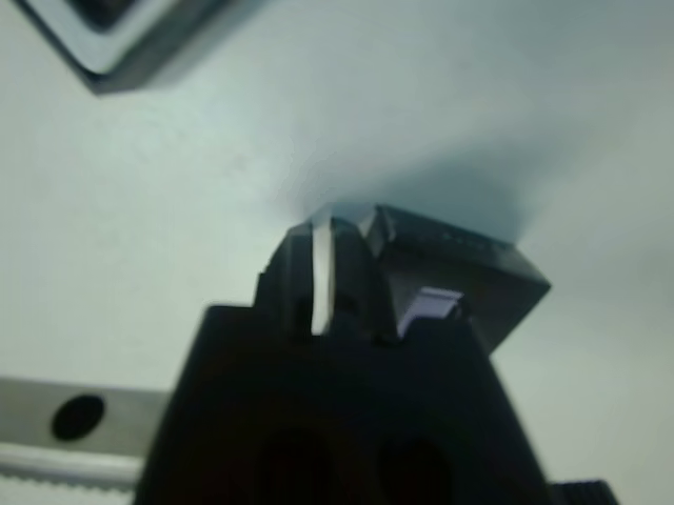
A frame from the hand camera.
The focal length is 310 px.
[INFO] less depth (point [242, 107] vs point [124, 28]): point [124, 28]
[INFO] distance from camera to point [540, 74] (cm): 9.0
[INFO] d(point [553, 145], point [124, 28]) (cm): 12.6
